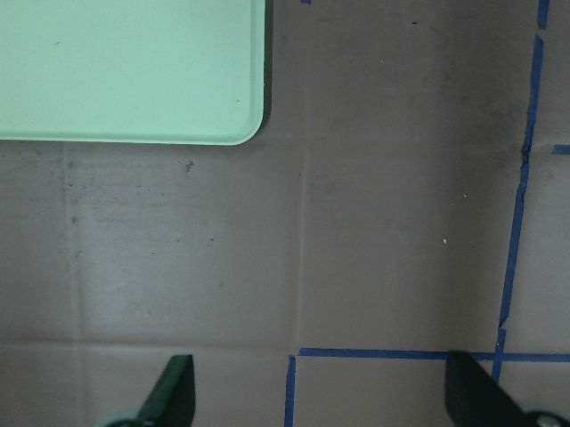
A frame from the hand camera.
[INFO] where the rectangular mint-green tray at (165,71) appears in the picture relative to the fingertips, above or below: above
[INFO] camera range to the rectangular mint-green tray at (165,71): 16.3 inches
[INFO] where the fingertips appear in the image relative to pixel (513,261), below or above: below
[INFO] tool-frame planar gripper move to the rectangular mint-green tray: left by 5.3 inches, up by 6.8 inches
